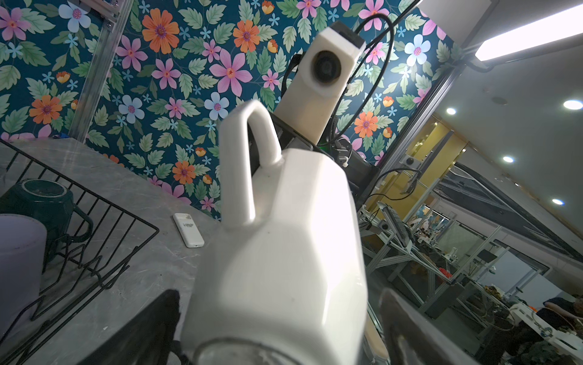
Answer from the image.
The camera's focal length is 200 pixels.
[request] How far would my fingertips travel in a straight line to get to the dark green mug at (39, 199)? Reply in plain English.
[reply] The Euclidean distance from the gripper fingertips to the dark green mug at (39, 199) is 398 mm.
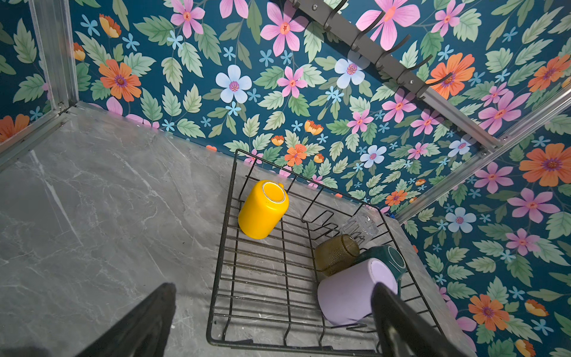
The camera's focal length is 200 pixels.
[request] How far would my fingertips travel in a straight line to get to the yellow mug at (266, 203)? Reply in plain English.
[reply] The Euclidean distance from the gripper fingertips to the yellow mug at (266, 203) is 275 mm.
